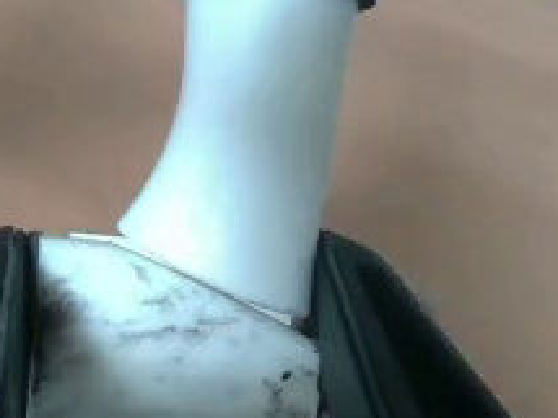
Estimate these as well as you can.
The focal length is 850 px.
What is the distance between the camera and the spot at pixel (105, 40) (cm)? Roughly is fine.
66 cm
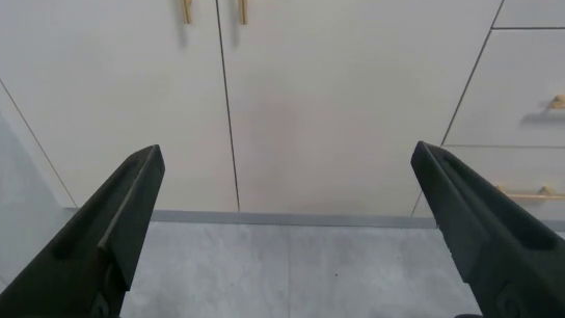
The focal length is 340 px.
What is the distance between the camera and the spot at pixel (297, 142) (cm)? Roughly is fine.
67 cm
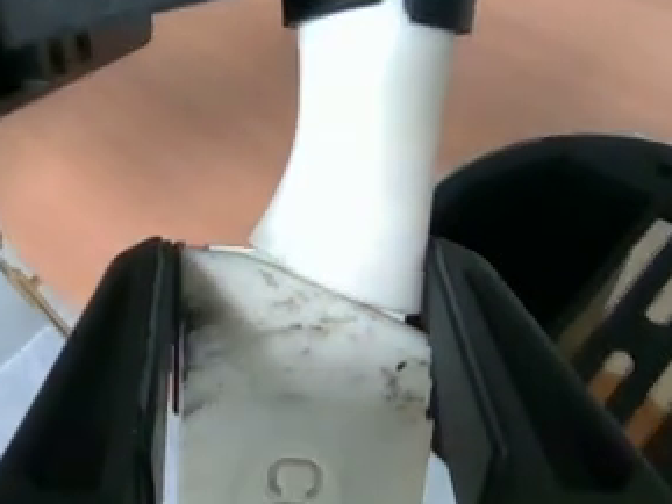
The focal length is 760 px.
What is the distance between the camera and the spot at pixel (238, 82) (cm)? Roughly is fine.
60 cm
